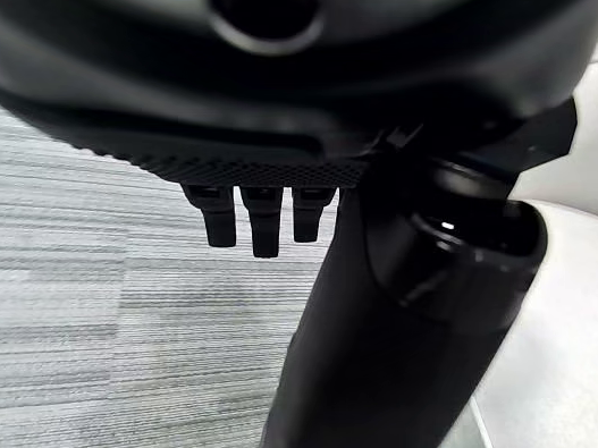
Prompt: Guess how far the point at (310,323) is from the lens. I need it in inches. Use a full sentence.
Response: Seen from the camera, the point at (310,323) lies at a depth of 3.2 in.

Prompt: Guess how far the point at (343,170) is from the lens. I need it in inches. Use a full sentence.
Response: Seen from the camera, the point at (343,170) lies at a depth of 2.9 in.

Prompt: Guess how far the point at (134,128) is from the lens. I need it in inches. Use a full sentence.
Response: Seen from the camera, the point at (134,128) lies at a depth of 2.5 in.

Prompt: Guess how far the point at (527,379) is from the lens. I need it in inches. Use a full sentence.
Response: Seen from the camera, the point at (527,379) lies at a depth of 12.7 in.

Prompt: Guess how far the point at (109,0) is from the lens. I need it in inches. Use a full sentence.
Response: Seen from the camera, the point at (109,0) lies at a depth of 1.8 in.

